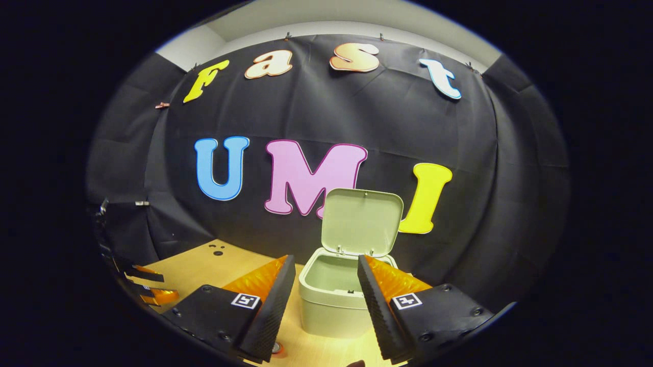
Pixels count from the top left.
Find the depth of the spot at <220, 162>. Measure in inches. 21.8 in
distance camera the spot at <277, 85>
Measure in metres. 0.478 m
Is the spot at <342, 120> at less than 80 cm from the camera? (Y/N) Y
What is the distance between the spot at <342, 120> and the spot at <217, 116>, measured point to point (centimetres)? 52.5 cm
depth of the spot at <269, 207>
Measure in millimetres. 589 mm
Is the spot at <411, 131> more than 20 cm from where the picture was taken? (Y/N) Y
